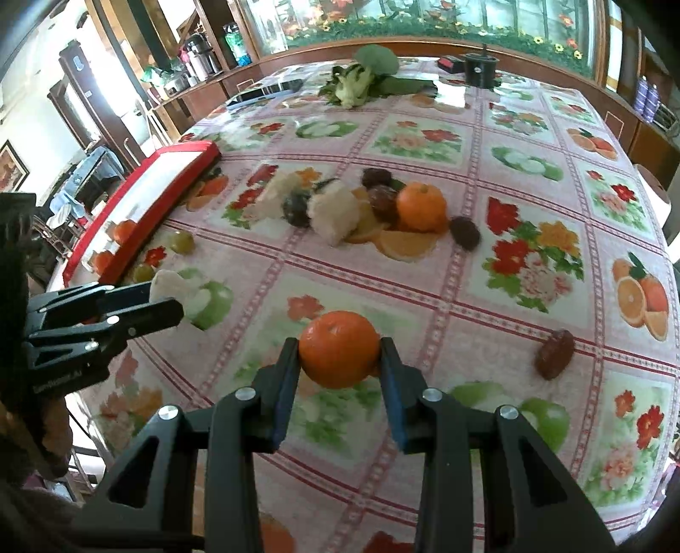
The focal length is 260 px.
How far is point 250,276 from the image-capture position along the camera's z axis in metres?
0.190

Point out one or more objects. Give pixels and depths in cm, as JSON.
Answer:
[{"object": "mandarin", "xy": [339, 349], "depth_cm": 9.8}]

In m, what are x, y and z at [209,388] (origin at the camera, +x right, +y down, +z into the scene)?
(-0.084, 0.071, 0.148)

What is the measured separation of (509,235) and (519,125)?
212 millimetres

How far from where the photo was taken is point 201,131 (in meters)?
0.415

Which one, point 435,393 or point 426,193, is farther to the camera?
point 426,193

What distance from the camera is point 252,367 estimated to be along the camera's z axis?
0.500 ft

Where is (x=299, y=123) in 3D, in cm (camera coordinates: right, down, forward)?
(-5.2, -21.7, 31.3)

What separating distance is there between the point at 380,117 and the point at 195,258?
26.6 centimetres

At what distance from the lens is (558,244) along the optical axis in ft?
0.476

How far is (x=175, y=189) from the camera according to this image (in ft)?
0.856

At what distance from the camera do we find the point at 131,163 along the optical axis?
97.67 inches

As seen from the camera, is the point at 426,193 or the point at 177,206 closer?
the point at 426,193

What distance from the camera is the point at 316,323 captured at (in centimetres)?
10.9

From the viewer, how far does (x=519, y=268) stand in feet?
0.480

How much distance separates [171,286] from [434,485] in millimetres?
176

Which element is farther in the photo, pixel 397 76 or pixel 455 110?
pixel 397 76

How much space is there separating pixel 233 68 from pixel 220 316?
165.8cm
